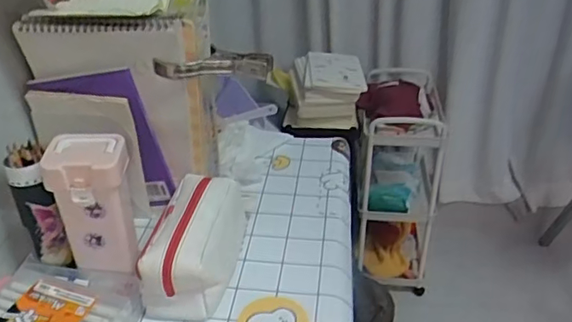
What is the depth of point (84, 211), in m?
0.594
